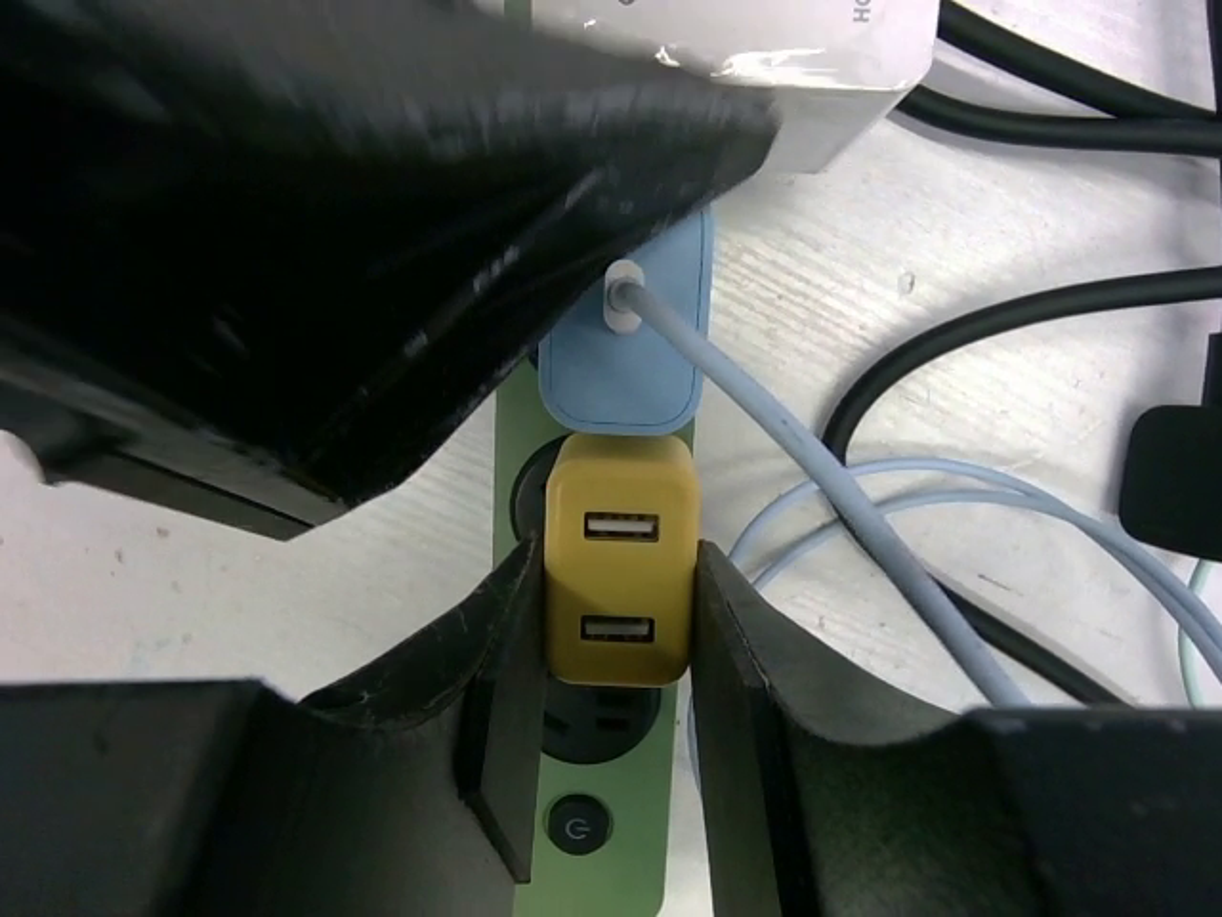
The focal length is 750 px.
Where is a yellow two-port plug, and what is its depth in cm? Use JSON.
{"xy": [621, 533], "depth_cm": 12.7}
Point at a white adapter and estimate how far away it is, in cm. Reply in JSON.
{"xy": [837, 58], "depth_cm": 10.1}
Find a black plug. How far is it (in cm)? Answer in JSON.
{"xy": [1173, 463], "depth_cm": 17.6}
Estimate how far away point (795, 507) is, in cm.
19.9
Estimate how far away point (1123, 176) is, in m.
0.181
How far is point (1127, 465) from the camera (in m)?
0.189
